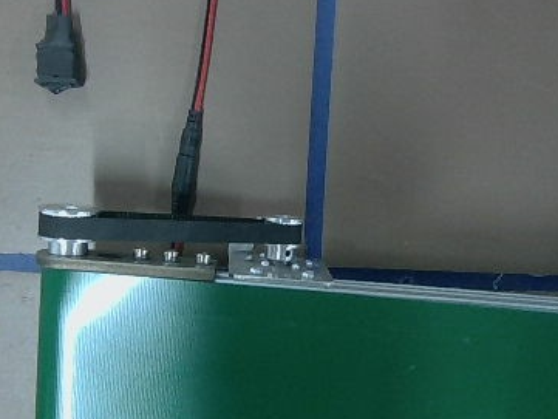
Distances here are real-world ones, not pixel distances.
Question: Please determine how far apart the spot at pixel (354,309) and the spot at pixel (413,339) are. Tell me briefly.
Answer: It comes to 31 mm.

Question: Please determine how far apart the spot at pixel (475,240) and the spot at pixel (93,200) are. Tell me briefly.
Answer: It comes to 212 mm.

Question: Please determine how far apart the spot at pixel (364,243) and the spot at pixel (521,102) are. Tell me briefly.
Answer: It comes to 114 mm.

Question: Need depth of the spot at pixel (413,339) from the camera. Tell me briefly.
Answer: Maybe 331 mm.

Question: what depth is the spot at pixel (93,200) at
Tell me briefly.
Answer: Approximately 389 mm.

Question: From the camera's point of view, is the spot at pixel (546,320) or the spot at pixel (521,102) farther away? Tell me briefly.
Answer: I think the spot at pixel (521,102).

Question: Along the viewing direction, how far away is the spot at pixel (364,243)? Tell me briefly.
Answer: Depth: 399 mm.

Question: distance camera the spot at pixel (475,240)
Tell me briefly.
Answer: Close to 401 mm.

